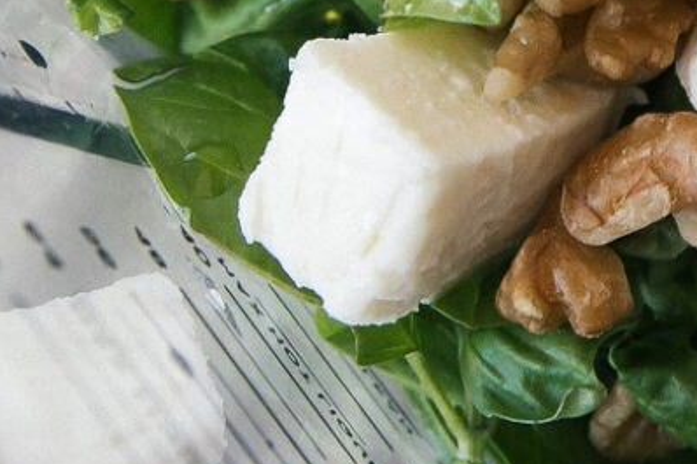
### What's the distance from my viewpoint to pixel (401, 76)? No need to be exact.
30 centimeters.

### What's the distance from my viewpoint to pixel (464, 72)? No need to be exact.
31 centimeters.

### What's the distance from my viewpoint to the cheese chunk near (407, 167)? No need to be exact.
29 centimeters.

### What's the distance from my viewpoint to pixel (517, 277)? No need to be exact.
31 centimeters.

